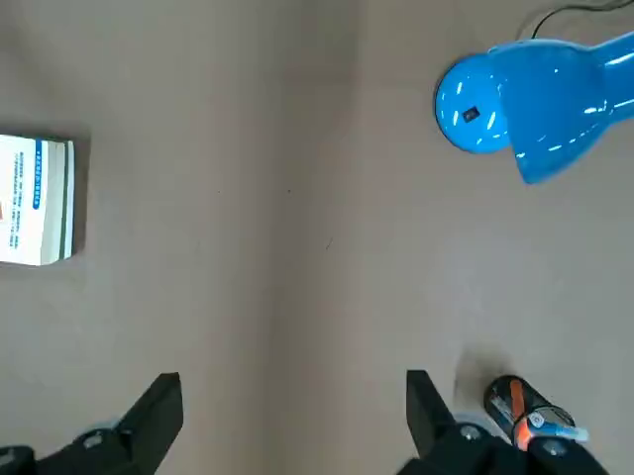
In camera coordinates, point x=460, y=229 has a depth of 23 inches.
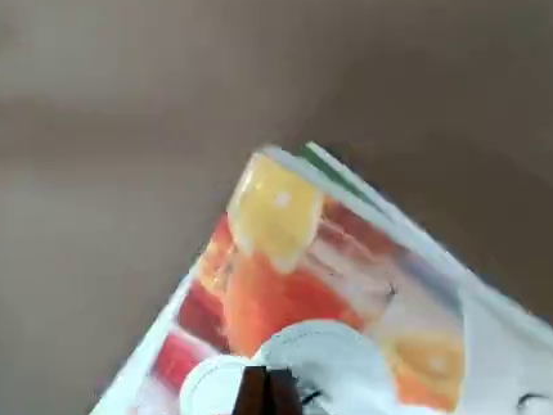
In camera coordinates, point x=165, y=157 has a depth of 10 inches.
